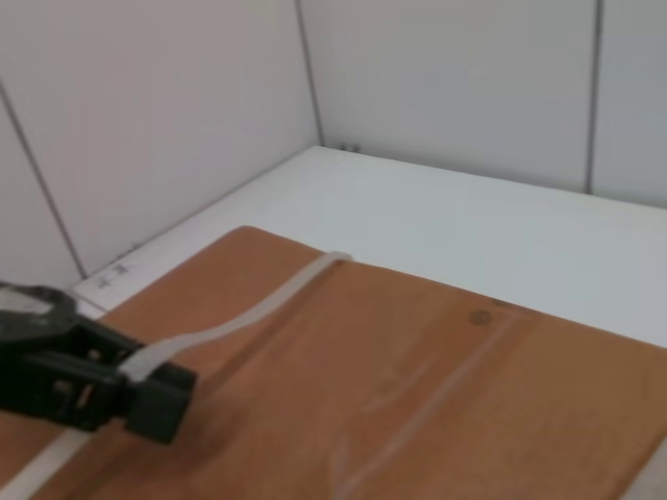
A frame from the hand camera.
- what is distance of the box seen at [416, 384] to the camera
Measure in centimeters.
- Depth: 50.5 centimeters.
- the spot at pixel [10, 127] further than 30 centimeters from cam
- Yes
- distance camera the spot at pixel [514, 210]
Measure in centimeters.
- About 69.9 centimeters.
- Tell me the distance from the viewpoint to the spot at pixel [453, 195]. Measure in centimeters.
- Estimated at 75.3 centimeters.
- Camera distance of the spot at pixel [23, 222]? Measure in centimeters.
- 66.0 centimeters, roughly.
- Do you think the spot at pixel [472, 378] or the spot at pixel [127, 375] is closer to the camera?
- It looks like the spot at pixel [127, 375] is nearer.
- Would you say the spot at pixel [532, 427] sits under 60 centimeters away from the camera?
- Yes
